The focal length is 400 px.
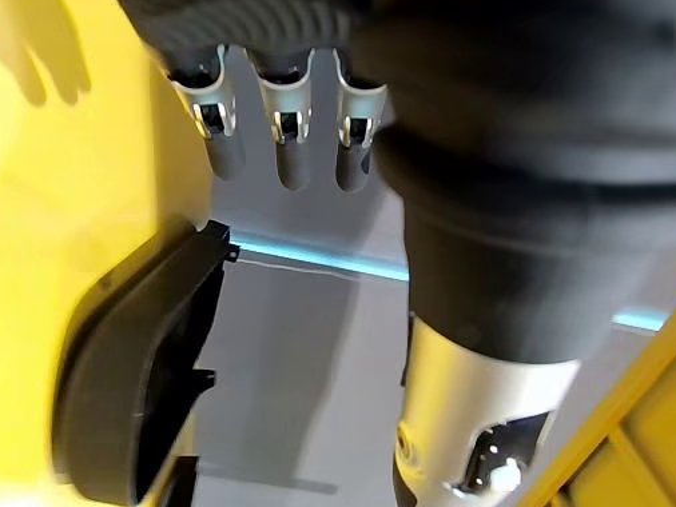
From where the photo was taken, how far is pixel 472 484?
7.1cm

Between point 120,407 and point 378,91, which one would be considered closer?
point 378,91

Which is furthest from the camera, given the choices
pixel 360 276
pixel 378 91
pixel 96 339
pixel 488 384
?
pixel 360 276

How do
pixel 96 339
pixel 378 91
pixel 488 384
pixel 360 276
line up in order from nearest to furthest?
pixel 488 384 < pixel 378 91 < pixel 96 339 < pixel 360 276

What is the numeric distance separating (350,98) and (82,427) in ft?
0.599

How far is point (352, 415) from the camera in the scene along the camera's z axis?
38.69 inches

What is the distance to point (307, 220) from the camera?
0.764 metres

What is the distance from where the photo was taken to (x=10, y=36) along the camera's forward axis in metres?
0.115

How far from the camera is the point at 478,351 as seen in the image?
0.204 feet

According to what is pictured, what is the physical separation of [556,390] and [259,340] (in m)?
0.850

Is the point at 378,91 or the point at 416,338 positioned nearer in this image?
the point at 416,338

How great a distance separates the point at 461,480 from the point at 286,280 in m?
0.752

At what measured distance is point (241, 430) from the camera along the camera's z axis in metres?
0.987

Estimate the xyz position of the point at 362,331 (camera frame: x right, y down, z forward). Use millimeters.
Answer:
(54, 172, 876)

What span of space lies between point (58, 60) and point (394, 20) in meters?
0.135

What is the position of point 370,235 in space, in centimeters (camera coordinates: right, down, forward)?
(6.3, -3.4, 78.3)

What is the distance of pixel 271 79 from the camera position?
0.434 ft

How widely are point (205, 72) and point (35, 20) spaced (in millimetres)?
53

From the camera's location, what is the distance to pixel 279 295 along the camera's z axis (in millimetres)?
826

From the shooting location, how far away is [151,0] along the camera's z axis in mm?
77

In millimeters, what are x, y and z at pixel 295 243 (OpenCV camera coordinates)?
(-81, -19, 781)

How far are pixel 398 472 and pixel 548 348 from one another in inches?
1.88

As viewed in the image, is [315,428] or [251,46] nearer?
[251,46]
